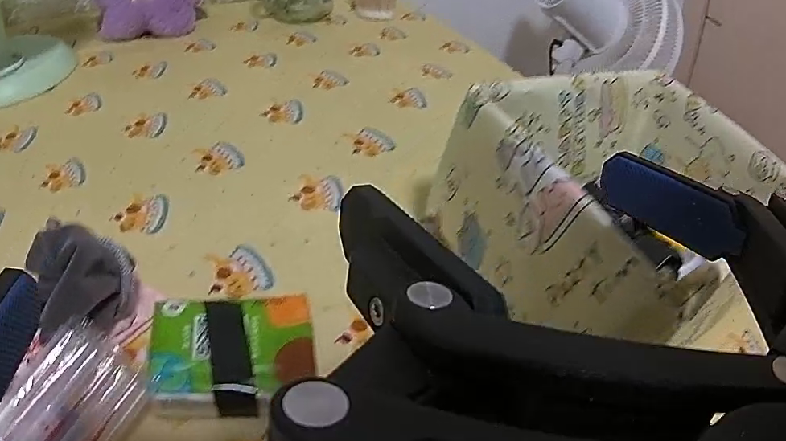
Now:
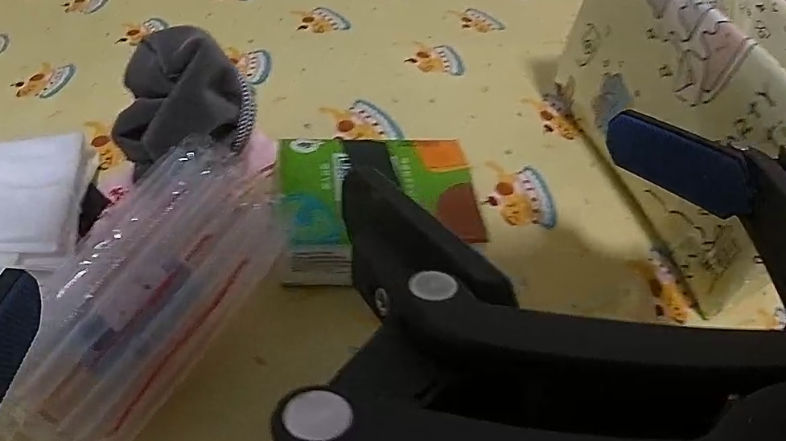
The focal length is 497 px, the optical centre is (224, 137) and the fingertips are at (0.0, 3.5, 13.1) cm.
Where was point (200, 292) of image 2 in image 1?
[85, 430]
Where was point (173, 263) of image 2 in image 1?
[64, 410]
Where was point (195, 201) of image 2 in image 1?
[78, 367]
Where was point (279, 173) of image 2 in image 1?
[151, 333]
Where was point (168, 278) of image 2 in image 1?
[61, 421]
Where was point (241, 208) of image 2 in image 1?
[114, 369]
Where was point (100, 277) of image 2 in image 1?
[18, 416]
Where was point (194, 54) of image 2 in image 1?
[73, 252]
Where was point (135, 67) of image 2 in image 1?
[33, 256]
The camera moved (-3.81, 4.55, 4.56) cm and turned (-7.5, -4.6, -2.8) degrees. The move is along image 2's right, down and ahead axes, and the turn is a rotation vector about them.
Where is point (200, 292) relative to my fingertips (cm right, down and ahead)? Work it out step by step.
In image 1: (85, 430)
Lens distortion: too large to triangulate
Depth by eye ≈ 12.7 cm
Right of the camera = (x − centre x) × depth / focal length = (200 − 224) × 12.7 / 497 = -0.6 cm
Down from the camera = (y − centre y) × depth / focal length = (292 − 137) × 12.7 / 497 = 4.0 cm
Offset = (right, down, depth) − fingertips = (-0.6, 4.0, 12.7) − (0.0, 3.5, 13.1) = (-0.6, 0.5, -0.4) cm
Is that point where the fingertips would close? yes
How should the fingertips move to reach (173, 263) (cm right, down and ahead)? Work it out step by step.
In image 1: (64, 410)
Lens distortion: too large to triangulate
Depth by eye ≈ 12.8 cm
Right of the camera = (x − centre x) × depth / focal length = (173 − 224) × 12.8 / 497 = -1.3 cm
Down from the camera = (y − centre y) × depth / focal length = (263 − 137) × 12.8 / 497 = 3.2 cm
Offset = (right, down, depth) − fingertips = (-1.3, 3.2, 12.8) − (0.0, 3.5, 13.1) = (-1.3, -0.3, -0.3) cm
Is that point where the fingertips would close? yes
